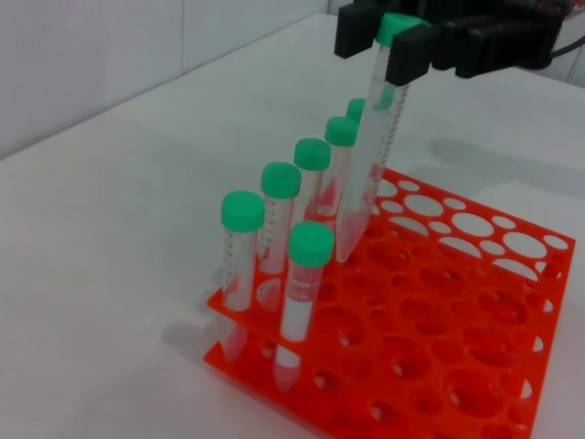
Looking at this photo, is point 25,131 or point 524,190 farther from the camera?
point 524,190

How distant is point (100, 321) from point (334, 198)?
0.558 feet

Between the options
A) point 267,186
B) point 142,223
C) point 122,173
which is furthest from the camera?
point 122,173

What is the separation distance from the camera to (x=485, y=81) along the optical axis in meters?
0.78

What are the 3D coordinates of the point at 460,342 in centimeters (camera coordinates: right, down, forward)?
(9.3, 6.4, 30.1)

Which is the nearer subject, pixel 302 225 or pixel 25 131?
pixel 302 225

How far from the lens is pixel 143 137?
1.739 ft

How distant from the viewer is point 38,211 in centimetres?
42.2

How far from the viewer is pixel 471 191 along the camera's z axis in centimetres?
53.6

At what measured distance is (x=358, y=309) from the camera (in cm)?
31.1

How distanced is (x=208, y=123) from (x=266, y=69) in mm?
168

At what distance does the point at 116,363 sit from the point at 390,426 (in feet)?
0.52

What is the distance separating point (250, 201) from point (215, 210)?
19.5 cm

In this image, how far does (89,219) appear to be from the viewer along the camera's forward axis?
424 millimetres

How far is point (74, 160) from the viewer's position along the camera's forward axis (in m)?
0.48

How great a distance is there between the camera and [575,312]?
417 mm

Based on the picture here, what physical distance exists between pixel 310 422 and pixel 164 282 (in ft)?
0.47

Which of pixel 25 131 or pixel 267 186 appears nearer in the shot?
pixel 267 186

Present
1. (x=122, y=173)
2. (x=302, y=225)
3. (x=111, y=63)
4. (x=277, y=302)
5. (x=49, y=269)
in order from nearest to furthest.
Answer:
(x=302, y=225), (x=277, y=302), (x=49, y=269), (x=122, y=173), (x=111, y=63)

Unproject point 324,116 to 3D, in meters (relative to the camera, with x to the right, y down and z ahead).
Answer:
(0.043, -0.118, 0.621)

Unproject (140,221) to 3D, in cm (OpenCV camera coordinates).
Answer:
(-11.2, 0.0, 43.0)

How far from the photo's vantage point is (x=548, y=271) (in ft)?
1.24

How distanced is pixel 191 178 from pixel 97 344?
19.1 centimetres
